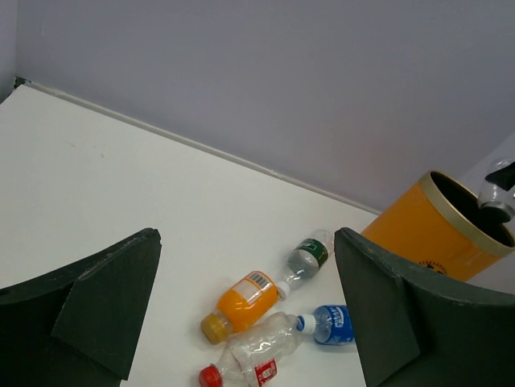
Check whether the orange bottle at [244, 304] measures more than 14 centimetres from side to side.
no
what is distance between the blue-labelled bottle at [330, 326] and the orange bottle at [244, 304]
approx. 16.3 centimetres
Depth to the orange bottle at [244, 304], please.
approx. 44.4 centimetres
